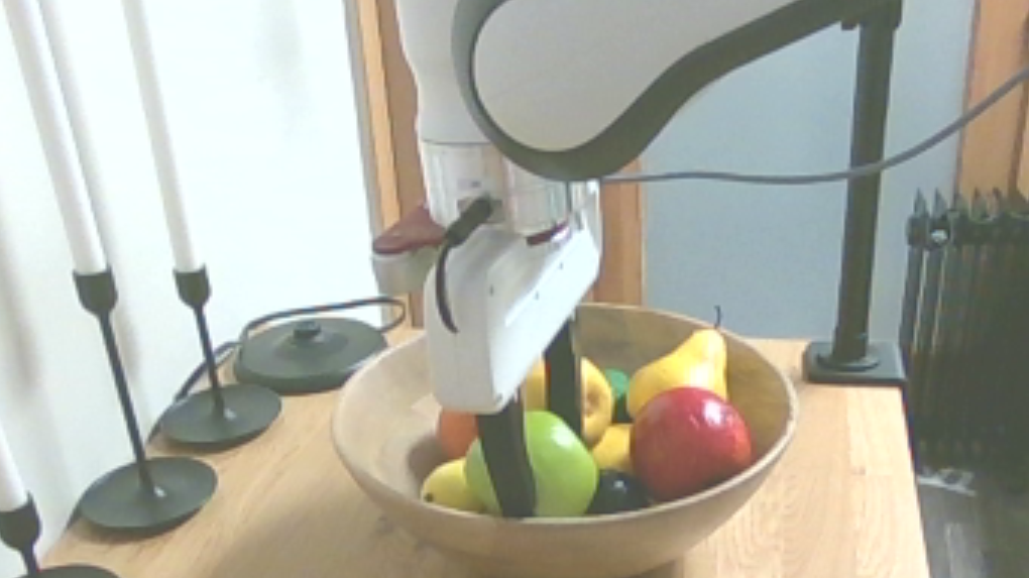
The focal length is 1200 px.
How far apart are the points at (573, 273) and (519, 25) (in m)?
0.251
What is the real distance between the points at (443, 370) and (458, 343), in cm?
1.8
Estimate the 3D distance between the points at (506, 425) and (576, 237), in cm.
13.0
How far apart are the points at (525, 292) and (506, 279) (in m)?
0.033
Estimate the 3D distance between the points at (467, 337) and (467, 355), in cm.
0.9
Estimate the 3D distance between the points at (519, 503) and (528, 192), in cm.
18.2
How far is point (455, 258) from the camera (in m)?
0.581
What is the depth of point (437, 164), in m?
0.614
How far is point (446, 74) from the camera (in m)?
0.584
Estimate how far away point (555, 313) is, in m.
0.678
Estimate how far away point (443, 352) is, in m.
0.596
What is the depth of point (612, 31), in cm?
45.5
